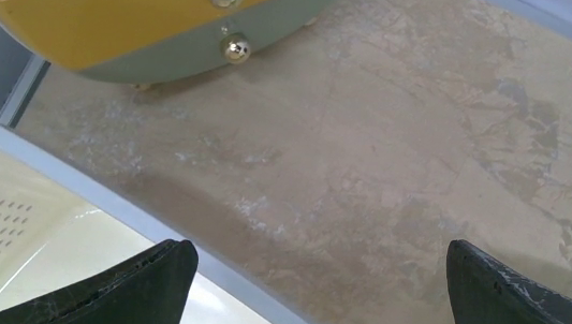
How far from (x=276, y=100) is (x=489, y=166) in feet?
0.675

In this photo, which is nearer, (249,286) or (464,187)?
(249,286)

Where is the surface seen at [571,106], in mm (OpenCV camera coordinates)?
(282, -55, 426)

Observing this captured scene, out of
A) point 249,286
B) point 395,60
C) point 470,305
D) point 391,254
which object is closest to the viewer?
point 470,305

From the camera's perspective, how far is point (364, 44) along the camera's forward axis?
43.0cm

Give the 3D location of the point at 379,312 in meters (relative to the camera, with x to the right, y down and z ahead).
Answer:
(0.079, 0.128, 0.382)

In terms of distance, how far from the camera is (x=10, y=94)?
436 millimetres

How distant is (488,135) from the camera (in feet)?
1.369

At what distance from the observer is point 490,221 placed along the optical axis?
1.316 feet

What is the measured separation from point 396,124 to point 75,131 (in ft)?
0.900

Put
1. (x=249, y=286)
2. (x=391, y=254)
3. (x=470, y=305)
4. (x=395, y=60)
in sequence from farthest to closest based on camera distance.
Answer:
(x=395, y=60), (x=391, y=254), (x=249, y=286), (x=470, y=305)

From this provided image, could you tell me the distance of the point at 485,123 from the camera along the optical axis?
0.419 m

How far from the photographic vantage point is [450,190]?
0.406 metres

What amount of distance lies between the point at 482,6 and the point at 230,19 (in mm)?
265

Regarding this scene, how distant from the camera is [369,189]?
403mm

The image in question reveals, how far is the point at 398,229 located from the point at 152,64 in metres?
0.237

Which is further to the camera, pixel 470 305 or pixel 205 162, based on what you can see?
pixel 205 162

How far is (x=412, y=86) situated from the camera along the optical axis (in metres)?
0.424

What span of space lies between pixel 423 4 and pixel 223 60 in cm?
20.5

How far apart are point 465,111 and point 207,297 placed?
28.3cm

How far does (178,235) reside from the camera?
7.74 inches

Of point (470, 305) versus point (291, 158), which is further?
point (291, 158)

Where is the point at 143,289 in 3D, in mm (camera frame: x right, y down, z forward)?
(-34, 31, 115)
